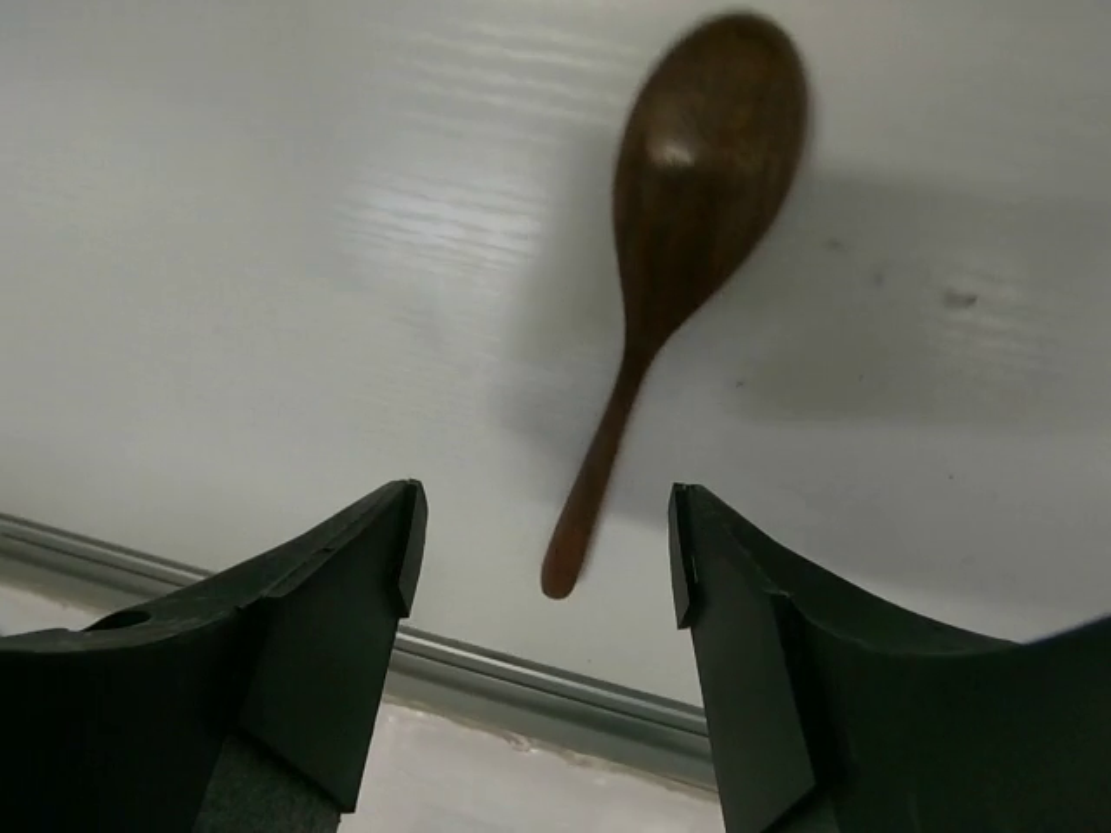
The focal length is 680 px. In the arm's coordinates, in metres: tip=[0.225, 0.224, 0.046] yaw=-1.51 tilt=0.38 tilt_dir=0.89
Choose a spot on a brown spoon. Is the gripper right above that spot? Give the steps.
Brown spoon: at (712, 146)
Where the gripper would land: (584, 416)
Offset right in the image ≈ 0.025 m
Offset up in the image ≈ 0.071 m
Image right, in the arm's axes = (cos(yaw), sin(yaw)) = (cos(-1.51), sin(-1.51)) = (0.061, -0.998)
Image up, in the arm's axes = (-sin(yaw), cos(yaw)) = (0.998, 0.061)
Move = offset right × image right + offset up × image up = 0.025 × (0.061, -0.998) + 0.071 × (0.998, 0.061) = (0.072, -0.021) m
New position = tip + move = (0.225, 0.224) + (0.072, -0.021) = (0.297, 0.203) m
Distance to move = √(0.072² + (-0.021)²) = 0.075 m
Lined up (within 0.02 m)? 0.075 ≥ 0.02, so no
